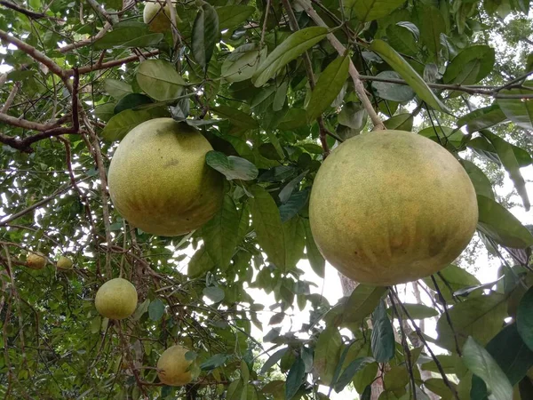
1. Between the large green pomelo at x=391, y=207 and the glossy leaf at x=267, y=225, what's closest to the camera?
the large green pomelo
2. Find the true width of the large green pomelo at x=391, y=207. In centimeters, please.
18.6 centimetres
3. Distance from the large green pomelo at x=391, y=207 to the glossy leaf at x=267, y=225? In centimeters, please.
24.1 centimetres
